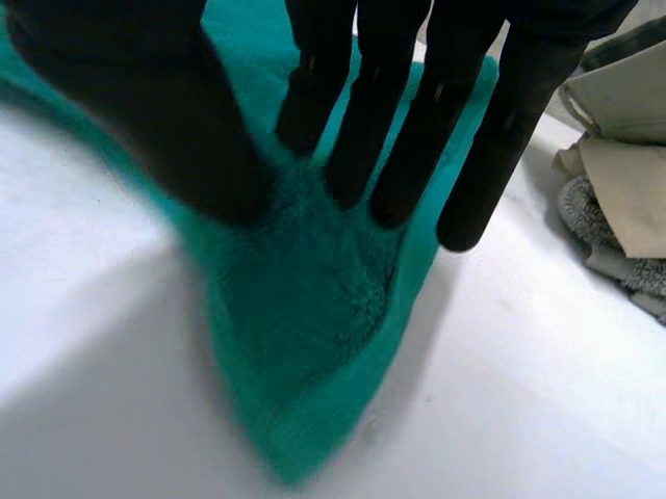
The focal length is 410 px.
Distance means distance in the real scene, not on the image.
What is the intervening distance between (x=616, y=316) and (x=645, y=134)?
9.9 cm

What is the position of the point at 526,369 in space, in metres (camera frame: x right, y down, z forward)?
(0.073, 0.046, 0.151)

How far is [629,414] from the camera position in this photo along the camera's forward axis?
0.509 feet

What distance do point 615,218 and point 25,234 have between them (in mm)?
247

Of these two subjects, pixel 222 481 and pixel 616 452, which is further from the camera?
pixel 616 452

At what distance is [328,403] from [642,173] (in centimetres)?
20.6

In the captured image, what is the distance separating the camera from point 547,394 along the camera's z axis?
146 mm

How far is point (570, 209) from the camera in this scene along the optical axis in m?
0.236

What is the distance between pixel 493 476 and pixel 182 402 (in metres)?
0.087

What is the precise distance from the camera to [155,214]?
133mm

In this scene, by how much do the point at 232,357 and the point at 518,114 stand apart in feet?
0.340

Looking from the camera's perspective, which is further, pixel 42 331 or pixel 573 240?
pixel 573 240

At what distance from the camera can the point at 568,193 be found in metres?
0.238

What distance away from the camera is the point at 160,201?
5.35 inches

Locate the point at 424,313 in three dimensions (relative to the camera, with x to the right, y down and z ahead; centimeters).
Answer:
(3.5, 2.5, 15.2)

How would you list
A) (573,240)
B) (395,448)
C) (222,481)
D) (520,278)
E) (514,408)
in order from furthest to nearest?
1. (573,240)
2. (520,278)
3. (514,408)
4. (395,448)
5. (222,481)

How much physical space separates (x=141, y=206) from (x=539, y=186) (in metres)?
0.280

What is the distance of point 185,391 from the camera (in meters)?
0.098

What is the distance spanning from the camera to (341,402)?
4.18 inches

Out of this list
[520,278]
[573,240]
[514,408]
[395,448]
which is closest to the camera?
[395,448]

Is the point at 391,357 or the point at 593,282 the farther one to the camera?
the point at 593,282

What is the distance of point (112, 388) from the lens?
9.2cm

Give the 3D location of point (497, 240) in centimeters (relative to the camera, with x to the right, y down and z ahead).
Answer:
(8.9, -0.3, 21.6)
